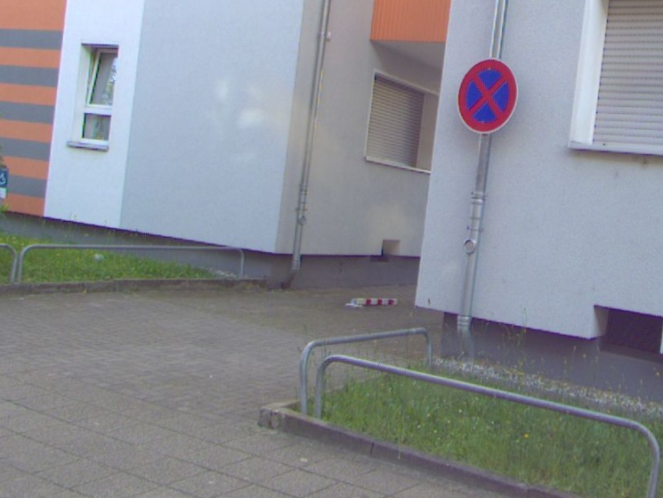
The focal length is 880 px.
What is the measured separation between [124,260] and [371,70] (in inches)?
177

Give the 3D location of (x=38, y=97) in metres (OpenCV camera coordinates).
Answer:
(-4.52, -2.32, 14.96)

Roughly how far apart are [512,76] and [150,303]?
5105 millimetres

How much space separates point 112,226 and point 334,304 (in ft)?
13.2

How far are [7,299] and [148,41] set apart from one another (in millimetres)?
5246

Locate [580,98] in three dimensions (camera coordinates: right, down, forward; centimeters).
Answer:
(195, -114, 666)

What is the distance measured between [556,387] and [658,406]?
80 cm

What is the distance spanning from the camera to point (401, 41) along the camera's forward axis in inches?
512

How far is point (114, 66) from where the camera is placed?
14729 millimetres

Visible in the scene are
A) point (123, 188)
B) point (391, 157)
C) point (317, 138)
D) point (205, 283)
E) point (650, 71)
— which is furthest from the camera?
point (391, 157)

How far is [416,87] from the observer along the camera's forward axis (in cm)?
1458

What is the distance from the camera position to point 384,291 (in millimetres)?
14087

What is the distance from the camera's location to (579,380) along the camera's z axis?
6.77 m

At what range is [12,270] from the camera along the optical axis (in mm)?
10009

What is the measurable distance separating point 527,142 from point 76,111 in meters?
9.46

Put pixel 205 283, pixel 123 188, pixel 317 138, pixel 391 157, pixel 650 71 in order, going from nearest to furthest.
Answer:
pixel 650 71, pixel 205 283, pixel 317 138, pixel 123 188, pixel 391 157

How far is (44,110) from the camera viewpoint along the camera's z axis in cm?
1493

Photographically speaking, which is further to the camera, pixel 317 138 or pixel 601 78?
pixel 317 138

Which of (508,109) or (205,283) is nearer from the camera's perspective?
(508,109)

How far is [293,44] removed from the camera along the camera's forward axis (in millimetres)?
12093

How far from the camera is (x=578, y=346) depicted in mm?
6772

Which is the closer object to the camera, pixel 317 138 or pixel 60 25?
pixel 317 138

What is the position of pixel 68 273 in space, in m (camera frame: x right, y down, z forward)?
(-2.92, 0.27, 10.71)
